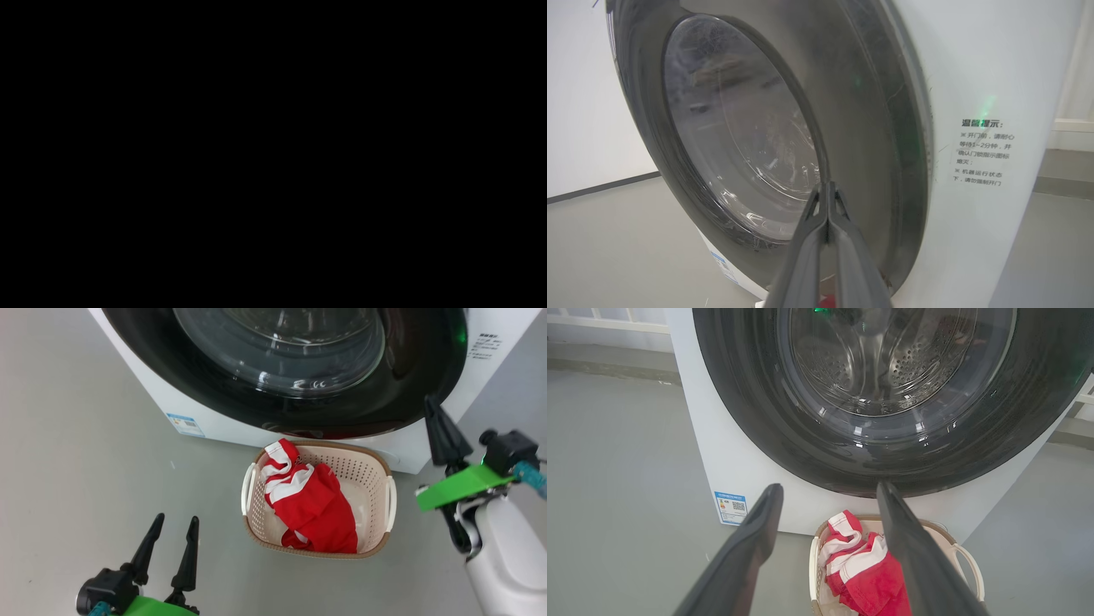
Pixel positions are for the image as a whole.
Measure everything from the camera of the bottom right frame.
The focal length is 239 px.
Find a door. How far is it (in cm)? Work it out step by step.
Location: (737, 378)
Endpoints: (717, 389), (1080, 389)
Span in the image = 1080 - 717 = 363 px
Real span: about 46.7 cm
Distance = focal length * real span / span in the image = 239 * 46.7 / 363 = 30.7 cm
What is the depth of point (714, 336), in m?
0.294
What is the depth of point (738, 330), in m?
0.298
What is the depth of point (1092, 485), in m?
0.905
